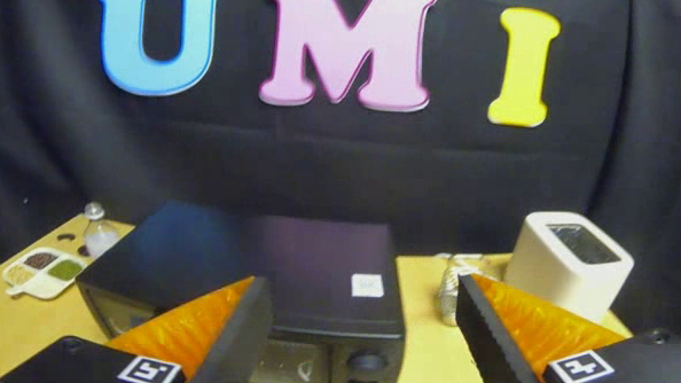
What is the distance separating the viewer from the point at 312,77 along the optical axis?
2.549 feet

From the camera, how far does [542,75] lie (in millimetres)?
786

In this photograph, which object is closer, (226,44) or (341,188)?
(226,44)

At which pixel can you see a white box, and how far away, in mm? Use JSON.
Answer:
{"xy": [569, 262], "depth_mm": 437}

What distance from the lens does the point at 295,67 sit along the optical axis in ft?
2.513

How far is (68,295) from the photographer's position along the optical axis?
0.486 meters

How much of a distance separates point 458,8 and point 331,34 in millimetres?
300

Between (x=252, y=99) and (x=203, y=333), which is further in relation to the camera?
(x=252, y=99)

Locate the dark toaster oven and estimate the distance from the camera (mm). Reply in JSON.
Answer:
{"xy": [312, 282], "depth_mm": 366}

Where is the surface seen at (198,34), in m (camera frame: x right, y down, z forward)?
(-0.326, -0.387, 0.730)

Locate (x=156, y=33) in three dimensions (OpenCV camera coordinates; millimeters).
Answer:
(-437, -396, 723)

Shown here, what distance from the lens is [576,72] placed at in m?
0.786

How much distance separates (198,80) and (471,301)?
0.807m

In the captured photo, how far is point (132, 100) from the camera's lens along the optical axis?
0.777 metres

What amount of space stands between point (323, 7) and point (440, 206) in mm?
601

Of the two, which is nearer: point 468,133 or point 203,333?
point 203,333

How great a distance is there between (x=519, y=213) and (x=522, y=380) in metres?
0.946

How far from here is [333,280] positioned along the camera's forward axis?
374 millimetres

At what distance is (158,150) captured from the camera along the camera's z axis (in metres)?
0.826
